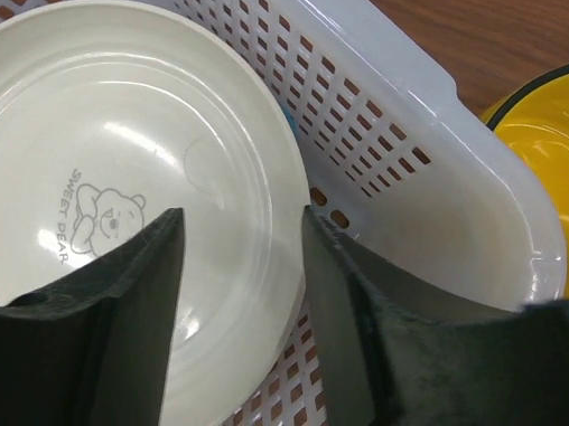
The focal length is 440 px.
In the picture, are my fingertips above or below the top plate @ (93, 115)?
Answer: below
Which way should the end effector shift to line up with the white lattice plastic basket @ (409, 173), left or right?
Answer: right
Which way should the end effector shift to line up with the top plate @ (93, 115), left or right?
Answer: left
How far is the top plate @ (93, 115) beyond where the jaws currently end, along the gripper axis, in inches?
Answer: 2.7 in
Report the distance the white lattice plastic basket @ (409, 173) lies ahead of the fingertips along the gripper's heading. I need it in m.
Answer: 0.014 m
